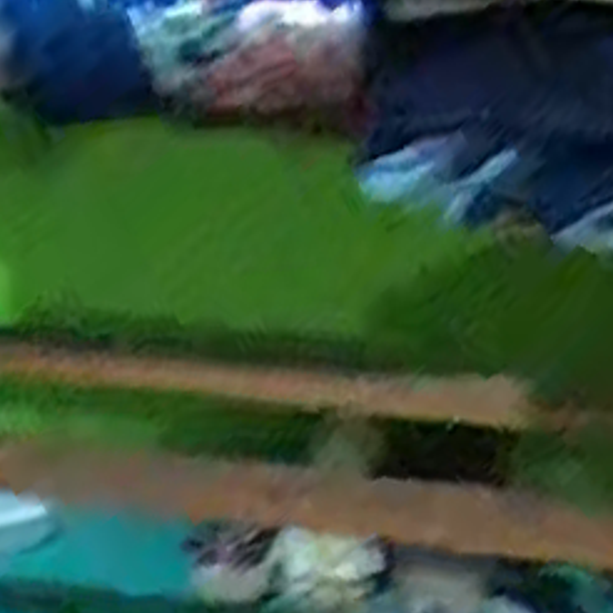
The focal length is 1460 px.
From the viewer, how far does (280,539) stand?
109.2 centimetres

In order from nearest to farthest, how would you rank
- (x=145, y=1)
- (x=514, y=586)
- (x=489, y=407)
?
(x=145, y=1) < (x=489, y=407) < (x=514, y=586)

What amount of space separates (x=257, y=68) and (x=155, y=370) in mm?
511

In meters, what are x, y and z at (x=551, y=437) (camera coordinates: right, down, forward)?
(0.170, 0.091, 0.999)

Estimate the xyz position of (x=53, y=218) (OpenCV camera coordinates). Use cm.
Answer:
(-19.1, -6.7, 111.2)

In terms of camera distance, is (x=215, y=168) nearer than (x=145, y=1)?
No

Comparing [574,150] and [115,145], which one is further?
[115,145]

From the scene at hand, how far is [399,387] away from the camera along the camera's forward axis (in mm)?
1030

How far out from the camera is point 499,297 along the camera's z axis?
3.056ft

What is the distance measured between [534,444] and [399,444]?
112 millimetres

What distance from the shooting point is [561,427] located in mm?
995

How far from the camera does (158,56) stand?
660 mm

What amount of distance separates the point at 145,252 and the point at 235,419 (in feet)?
0.502

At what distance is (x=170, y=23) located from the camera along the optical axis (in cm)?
65.8

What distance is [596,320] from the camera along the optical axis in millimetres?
882

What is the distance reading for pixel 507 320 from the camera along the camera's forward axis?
0.938 meters

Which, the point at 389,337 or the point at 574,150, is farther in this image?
the point at 389,337

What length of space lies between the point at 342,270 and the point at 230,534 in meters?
0.222

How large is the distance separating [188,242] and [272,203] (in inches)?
3.39

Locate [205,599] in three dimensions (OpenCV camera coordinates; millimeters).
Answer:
(-75, 219, 1086)

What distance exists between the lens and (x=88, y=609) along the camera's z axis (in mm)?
1097

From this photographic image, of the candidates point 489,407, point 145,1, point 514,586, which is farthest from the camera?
point 514,586

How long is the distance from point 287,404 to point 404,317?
0.148 metres
